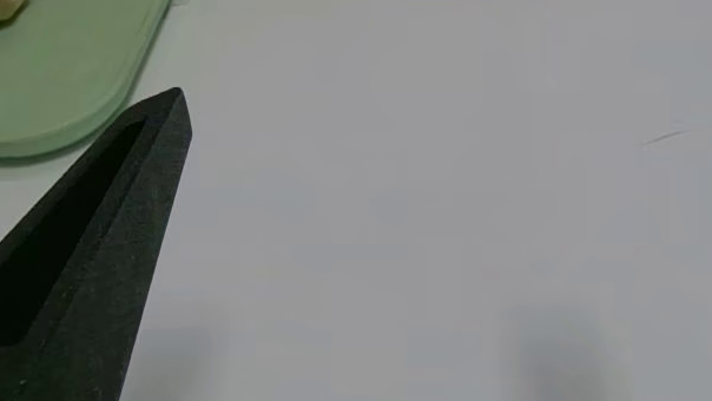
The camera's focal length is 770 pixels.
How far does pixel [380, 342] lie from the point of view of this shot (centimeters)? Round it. 22
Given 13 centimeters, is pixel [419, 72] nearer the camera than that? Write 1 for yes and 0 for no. 0
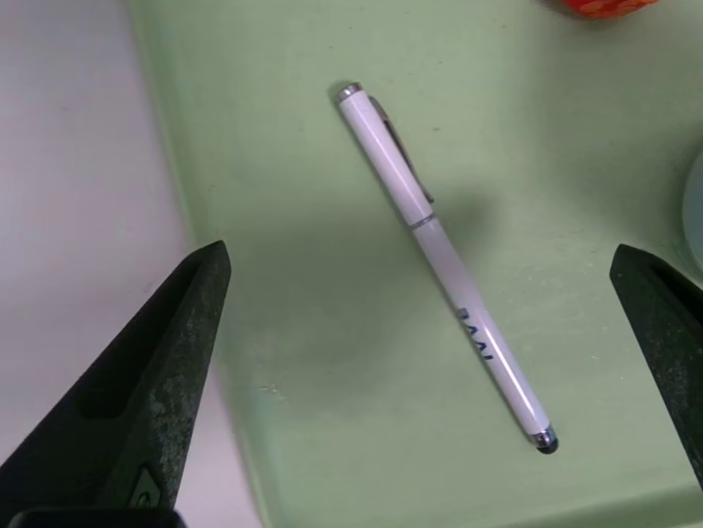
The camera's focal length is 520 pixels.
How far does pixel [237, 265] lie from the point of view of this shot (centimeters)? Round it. 17
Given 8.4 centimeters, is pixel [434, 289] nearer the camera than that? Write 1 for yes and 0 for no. 0
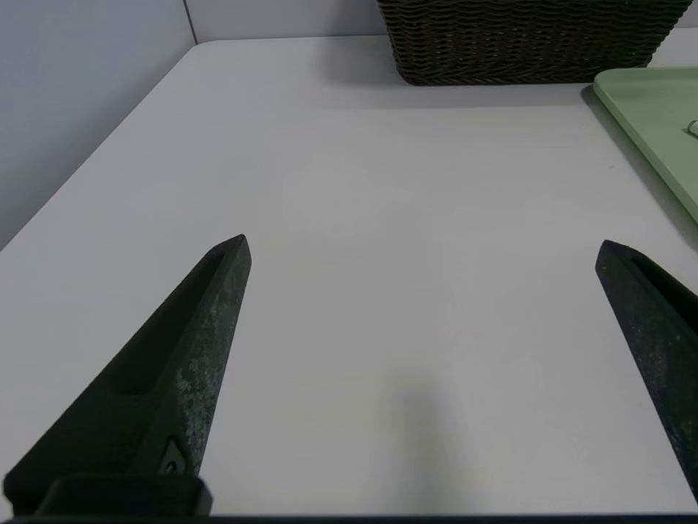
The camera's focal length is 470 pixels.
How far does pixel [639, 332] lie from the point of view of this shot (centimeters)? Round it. 10
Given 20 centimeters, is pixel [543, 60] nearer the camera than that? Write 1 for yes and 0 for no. 0
